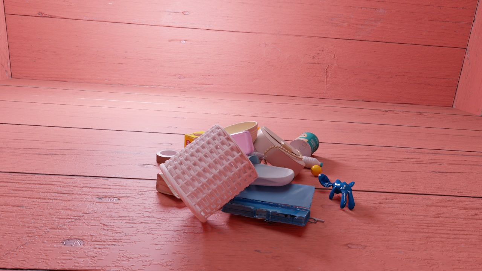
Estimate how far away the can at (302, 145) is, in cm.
147.8
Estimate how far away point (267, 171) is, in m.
1.010
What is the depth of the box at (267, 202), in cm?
97.5
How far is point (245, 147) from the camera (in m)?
1.099
